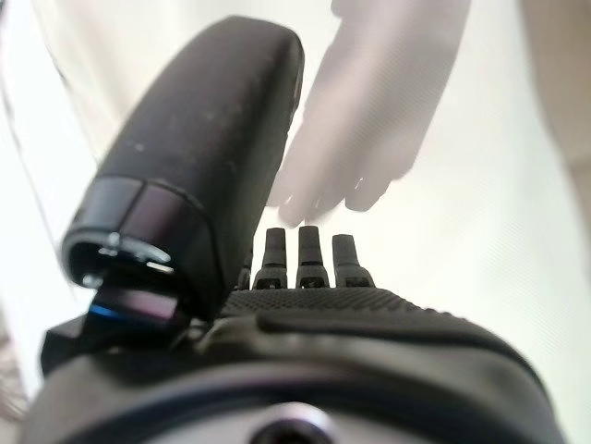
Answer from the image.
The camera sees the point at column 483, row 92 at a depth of 24 centimeters.
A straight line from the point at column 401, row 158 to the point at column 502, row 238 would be 12 centimeters long.
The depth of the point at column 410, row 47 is 24 centimeters.
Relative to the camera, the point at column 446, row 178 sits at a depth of 25 centimeters.
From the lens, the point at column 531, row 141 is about 24 centimeters away.
